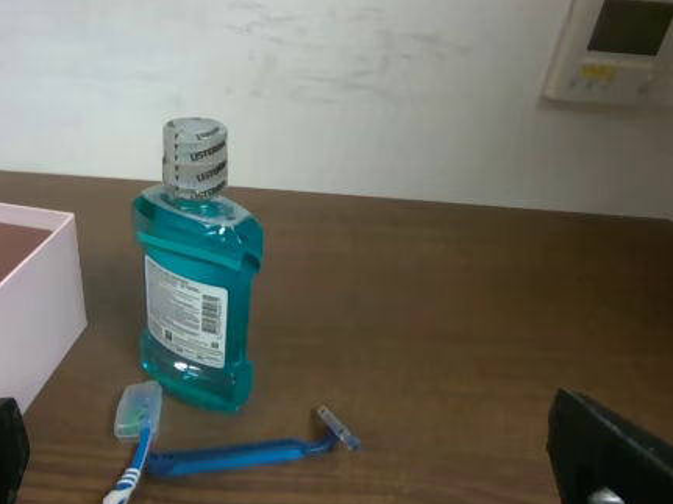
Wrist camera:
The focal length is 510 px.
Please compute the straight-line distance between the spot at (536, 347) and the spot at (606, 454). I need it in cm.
36.3 cm.
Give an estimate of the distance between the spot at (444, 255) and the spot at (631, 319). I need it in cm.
17.0 cm.
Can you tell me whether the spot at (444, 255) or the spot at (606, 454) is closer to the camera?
The spot at (606, 454).
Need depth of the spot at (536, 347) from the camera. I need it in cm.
42.6 cm.
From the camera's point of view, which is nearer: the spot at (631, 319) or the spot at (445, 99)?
The spot at (631, 319).
